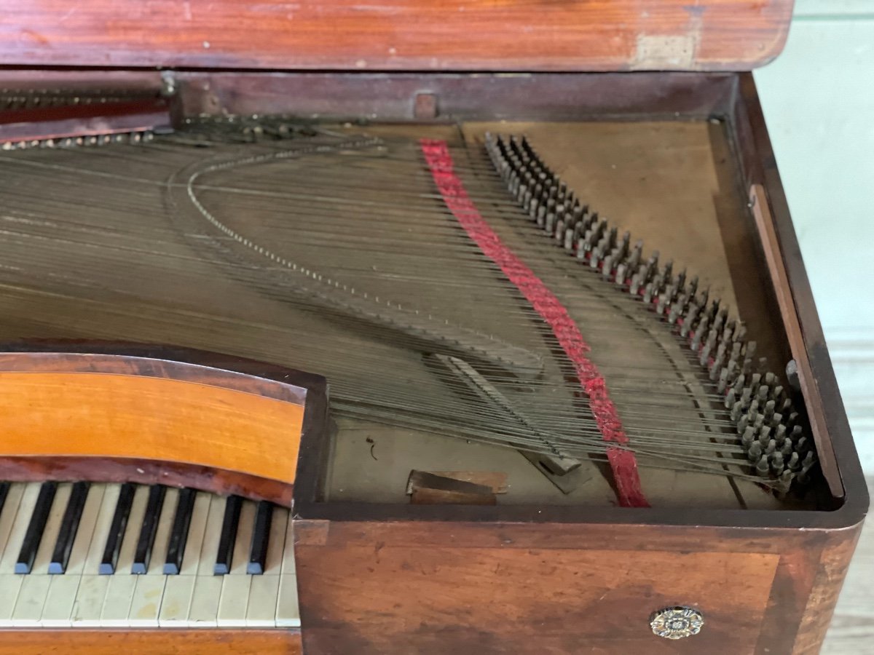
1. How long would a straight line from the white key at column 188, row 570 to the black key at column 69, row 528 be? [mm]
101 mm
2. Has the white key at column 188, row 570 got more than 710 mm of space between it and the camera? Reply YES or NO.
YES
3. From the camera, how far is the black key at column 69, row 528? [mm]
1095 mm
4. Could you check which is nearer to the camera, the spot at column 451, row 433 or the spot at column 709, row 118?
the spot at column 451, row 433
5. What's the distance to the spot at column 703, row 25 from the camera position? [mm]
1176 mm
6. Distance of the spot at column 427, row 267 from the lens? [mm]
1102 mm
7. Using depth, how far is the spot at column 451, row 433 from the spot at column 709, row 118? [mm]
433 mm
